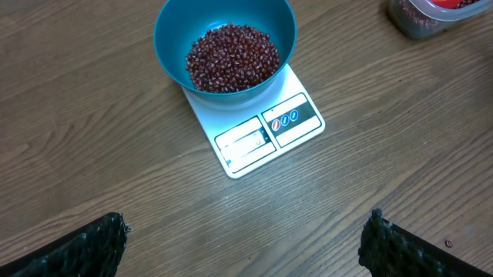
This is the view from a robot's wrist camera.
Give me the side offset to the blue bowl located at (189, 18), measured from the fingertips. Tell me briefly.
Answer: For the blue bowl: 7.8 cm left.
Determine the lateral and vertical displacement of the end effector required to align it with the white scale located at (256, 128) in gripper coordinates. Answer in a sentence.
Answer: Shift 1.2 cm right and 6.6 cm down.
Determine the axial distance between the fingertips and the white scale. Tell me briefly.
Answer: Approx. 24.5 cm.
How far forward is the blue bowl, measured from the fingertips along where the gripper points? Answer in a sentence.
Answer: I'd say 30.2 cm.
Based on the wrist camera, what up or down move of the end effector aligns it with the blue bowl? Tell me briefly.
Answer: Target offset 7.1 cm up.
